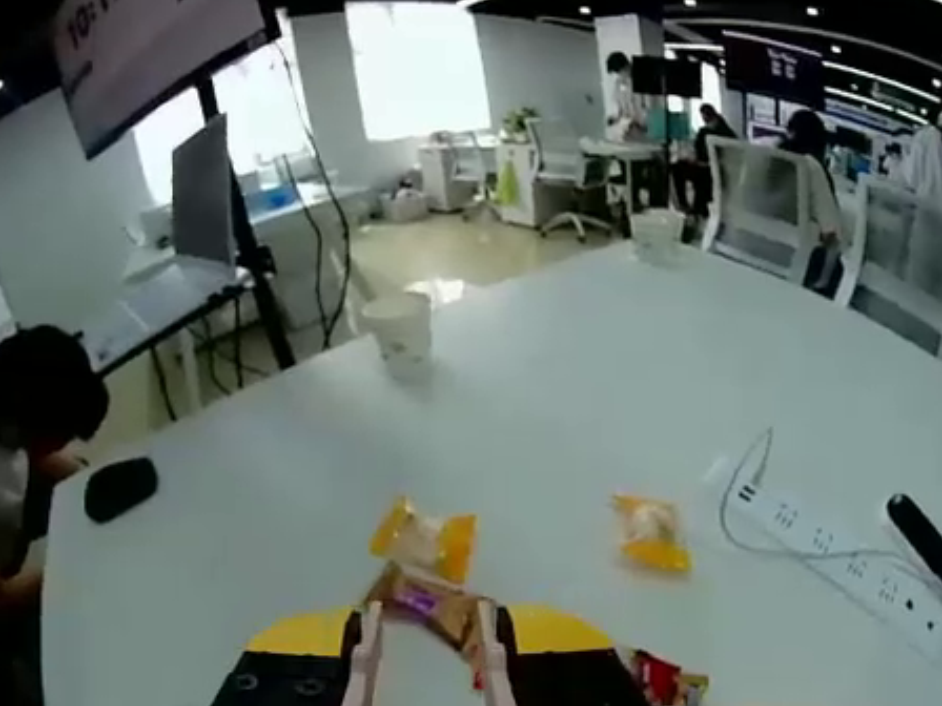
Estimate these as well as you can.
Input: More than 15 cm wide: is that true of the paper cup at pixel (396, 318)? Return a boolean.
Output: False
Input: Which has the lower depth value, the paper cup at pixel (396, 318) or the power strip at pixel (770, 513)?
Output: The power strip
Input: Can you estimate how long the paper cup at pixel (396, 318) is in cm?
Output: ~9.6 cm
